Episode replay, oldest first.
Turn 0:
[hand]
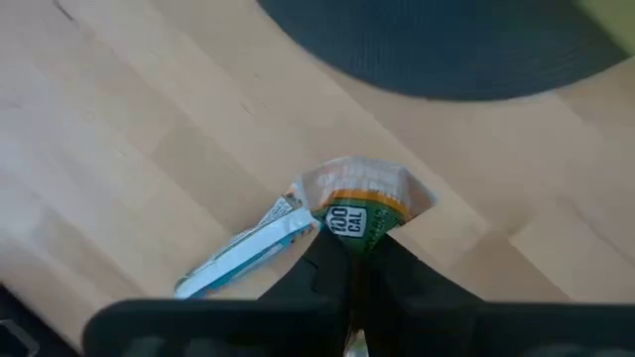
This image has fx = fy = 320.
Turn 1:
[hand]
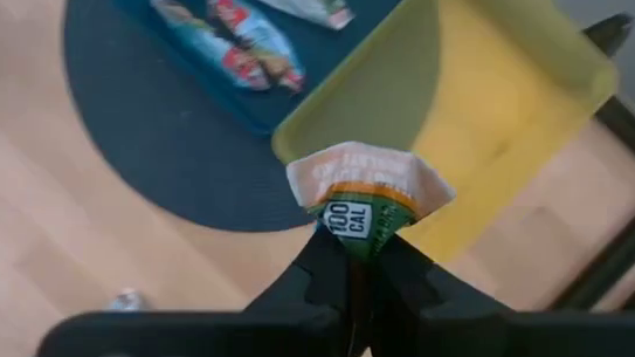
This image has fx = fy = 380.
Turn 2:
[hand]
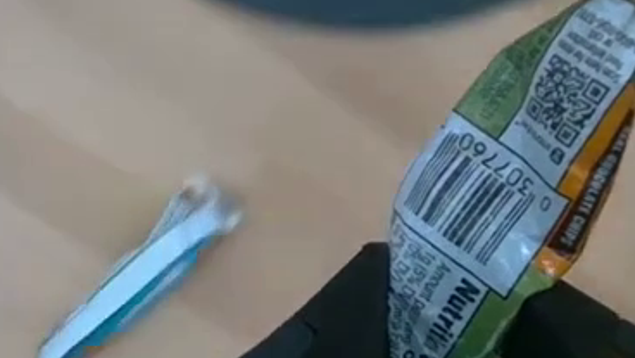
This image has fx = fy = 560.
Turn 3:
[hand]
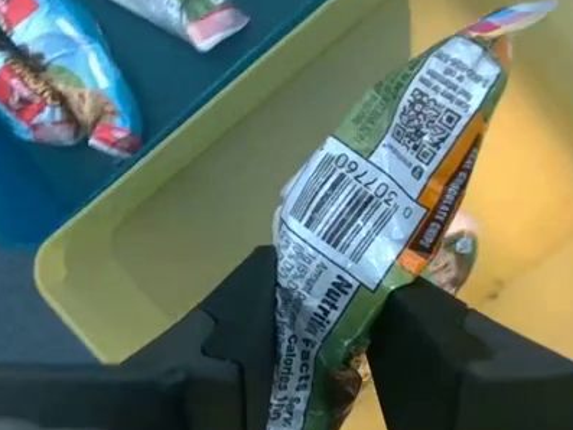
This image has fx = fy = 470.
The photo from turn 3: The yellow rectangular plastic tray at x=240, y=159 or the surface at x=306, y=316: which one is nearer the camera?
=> surface at x=306, y=316
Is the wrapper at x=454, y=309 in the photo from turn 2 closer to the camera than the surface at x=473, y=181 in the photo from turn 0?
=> Yes.
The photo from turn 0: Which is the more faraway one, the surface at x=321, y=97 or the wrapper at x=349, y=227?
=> surface at x=321, y=97
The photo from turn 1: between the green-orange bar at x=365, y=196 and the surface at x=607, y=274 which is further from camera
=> surface at x=607, y=274
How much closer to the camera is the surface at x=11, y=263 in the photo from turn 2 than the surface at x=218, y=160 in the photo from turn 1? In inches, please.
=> 2.5
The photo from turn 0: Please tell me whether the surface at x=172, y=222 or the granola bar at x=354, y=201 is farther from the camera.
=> surface at x=172, y=222
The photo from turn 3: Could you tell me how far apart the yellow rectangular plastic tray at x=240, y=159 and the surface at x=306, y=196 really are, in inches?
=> 7.2
